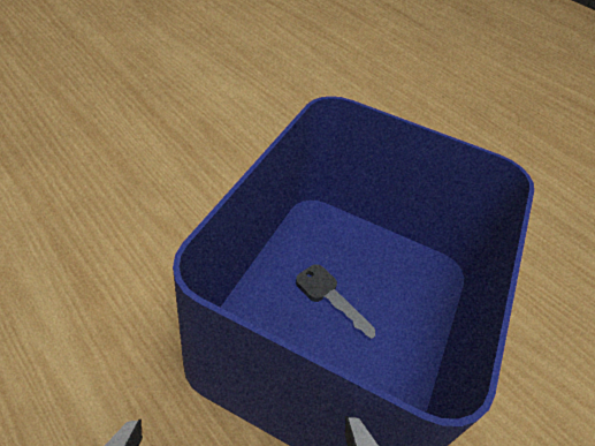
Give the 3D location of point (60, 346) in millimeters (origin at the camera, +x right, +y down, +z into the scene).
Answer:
(-110, 57, 210)

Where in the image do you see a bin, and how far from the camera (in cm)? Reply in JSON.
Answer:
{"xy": [387, 254], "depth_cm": 27.2}

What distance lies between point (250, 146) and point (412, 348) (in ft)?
0.573

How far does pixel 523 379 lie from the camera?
0.232 m

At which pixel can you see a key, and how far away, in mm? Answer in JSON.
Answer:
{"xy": [327, 292], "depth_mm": 244}

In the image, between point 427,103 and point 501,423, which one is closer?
point 501,423

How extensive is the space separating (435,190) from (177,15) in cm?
32.3

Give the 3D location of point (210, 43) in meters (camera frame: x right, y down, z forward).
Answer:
(-0.078, -0.160, 0.418)

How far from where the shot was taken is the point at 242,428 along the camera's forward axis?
197mm

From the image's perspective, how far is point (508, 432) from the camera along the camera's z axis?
0.213 m

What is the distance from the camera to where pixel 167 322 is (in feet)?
0.743

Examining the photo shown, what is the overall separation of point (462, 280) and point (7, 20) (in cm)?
42.3

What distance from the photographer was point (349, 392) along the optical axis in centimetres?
14.3

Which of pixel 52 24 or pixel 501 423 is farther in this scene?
pixel 52 24

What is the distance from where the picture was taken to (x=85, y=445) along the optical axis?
184mm

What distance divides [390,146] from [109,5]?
0.342 metres

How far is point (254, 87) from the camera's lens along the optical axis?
1.244 ft

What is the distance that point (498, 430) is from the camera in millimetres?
213
